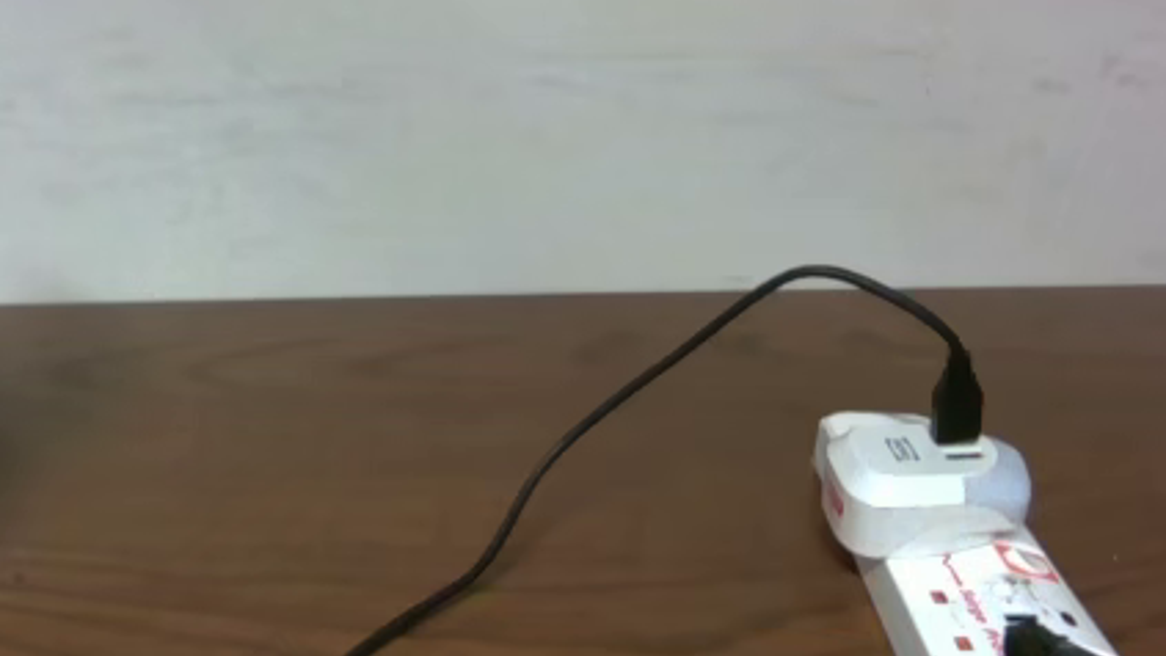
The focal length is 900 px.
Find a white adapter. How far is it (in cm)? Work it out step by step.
Pixel: (924, 500)
Endpoints: (891, 642), (1053, 566)
Span in the image = √((1053 - 891)² + (642 - 566)²) = 179 px
True span ≈ 6.3 cm
Distance from the camera = focal length · true span / span in the image = 900 · 6.3 / 179 = 31.7 cm
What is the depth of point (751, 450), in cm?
43.6
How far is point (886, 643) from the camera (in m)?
0.324
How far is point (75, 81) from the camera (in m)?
0.559
